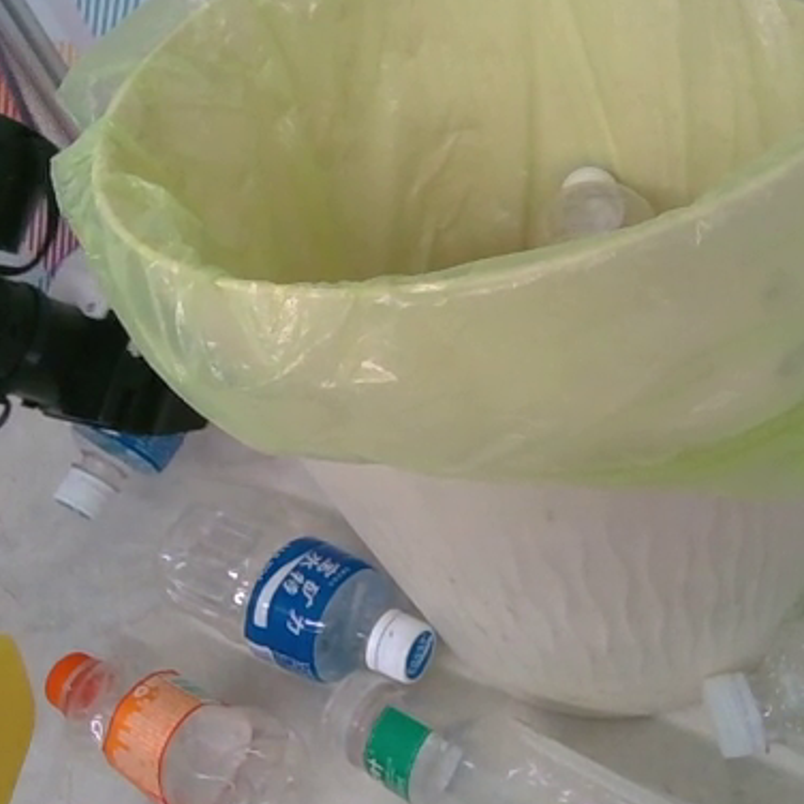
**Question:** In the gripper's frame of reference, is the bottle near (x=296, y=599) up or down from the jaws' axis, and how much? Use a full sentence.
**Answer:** For the arm to point straight at the bottle near (x=296, y=599), its up/down shift in the gripper's own frame is 21.8 cm down.

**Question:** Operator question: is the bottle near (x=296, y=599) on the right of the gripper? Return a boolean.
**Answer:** false

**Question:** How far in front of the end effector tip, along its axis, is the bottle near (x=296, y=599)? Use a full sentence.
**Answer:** Only counting the approach direction, the bottle near (x=296, y=599) is forward of the fingertip plane by 25.0 cm.

